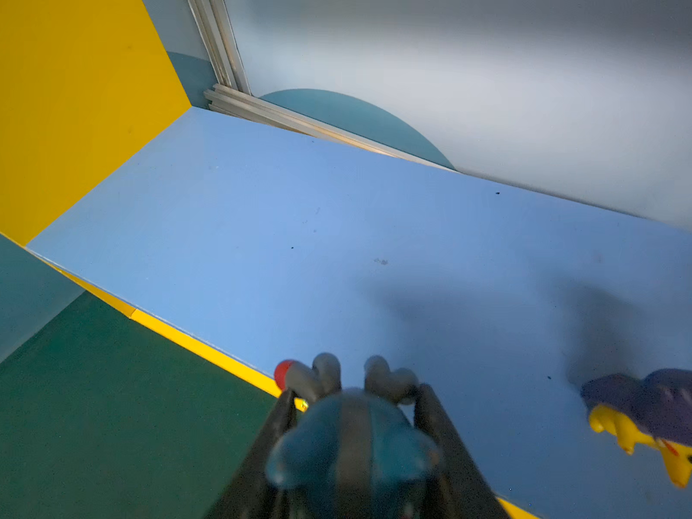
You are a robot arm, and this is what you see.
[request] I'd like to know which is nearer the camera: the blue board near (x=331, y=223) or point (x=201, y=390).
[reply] blue board near (x=331, y=223)
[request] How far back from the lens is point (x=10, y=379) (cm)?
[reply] 32.3
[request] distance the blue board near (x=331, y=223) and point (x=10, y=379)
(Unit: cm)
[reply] 39.9
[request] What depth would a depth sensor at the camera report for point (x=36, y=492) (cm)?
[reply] 27.1
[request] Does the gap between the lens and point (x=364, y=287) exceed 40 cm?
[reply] Nope.
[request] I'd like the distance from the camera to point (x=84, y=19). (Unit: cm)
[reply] 20.7
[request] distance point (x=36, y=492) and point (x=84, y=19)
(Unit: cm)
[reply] 37.8
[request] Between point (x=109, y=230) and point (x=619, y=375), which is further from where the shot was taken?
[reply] point (x=109, y=230)
